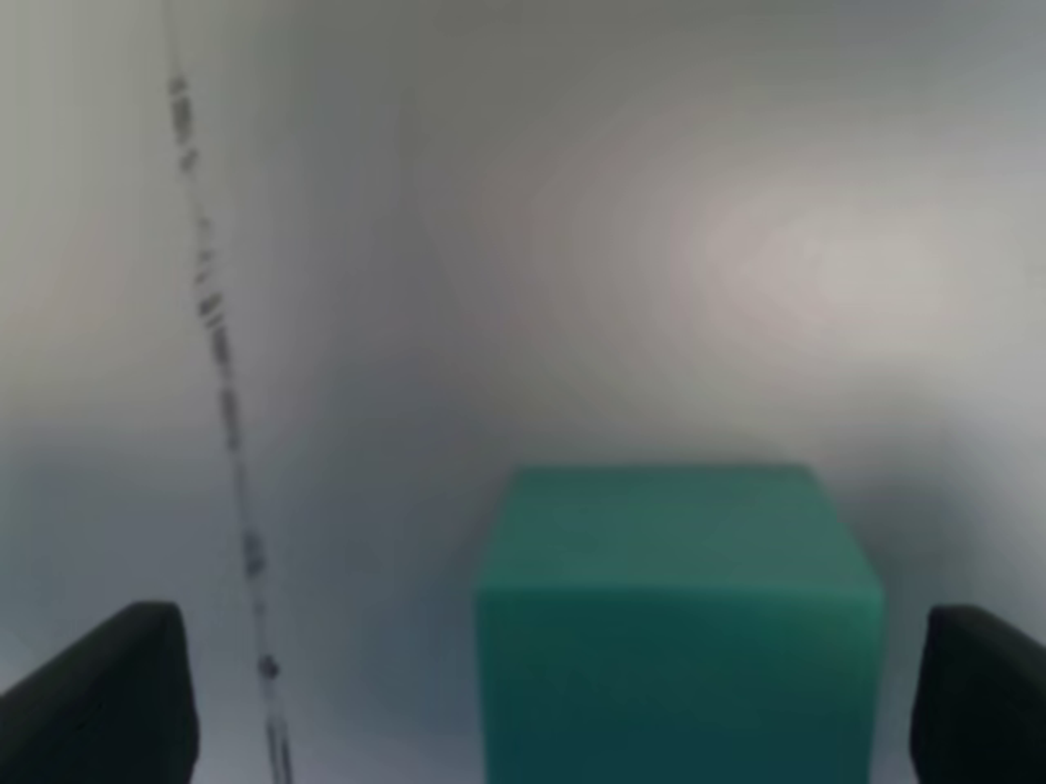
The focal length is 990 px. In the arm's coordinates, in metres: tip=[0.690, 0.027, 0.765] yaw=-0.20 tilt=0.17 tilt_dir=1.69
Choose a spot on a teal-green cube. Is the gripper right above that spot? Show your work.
Teal-green cube: pixel (680, 619)
Going straight down, the gripper lands at: (559, 639)
Error right in the image ≈ 0.013 m
Error up in the image ≈ 0.014 m
Image right, in the arm's axes = (cos(yaw), sin(yaw)) = (cos(-0.20), sin(-0.20)) = (0.980, -0.199)
Image up, in the arm's axes = (-sin(yaw), cos(yaw)) = (0.199, 0.980)
Move = error right * image right + error up * image up = 0.013 * (0.980, -0.199) + 0.014 * (0.199, 0.980) = (0.016, 0.011) m
Goal = tip + move = (0.690, 0.027) + (0.016, 0.011) = (0.706, 0.038) m
Length of the move = sqrt(0.016^2 + 0.011^2) = 0.019 m
Lined up (within 0.02 m)? 0.019 < 0.02, so yes
